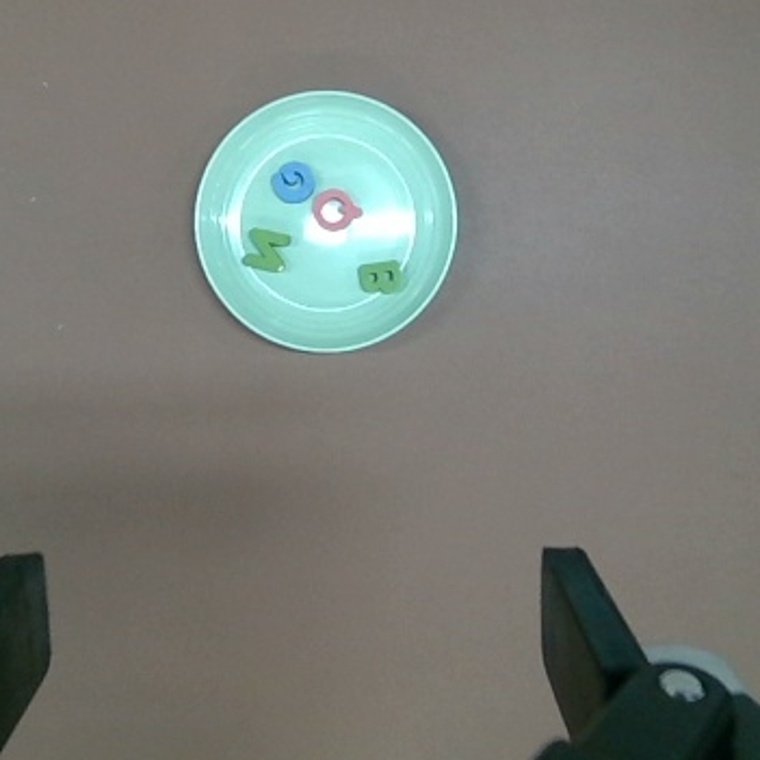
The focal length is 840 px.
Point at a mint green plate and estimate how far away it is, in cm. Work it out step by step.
Position in the image: (328, 221)
Edge pixels: (195, 221), (455, 221)
Size in pixels = 455 - 195 = 260 px
Actual size ~ 19.8 cm
Distance = focal length * actual size / size in pixels = 840 * 19.8 / 260 = 64.0 cm
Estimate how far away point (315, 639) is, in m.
0.64
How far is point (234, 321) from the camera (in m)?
0.65
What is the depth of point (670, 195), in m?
0.66
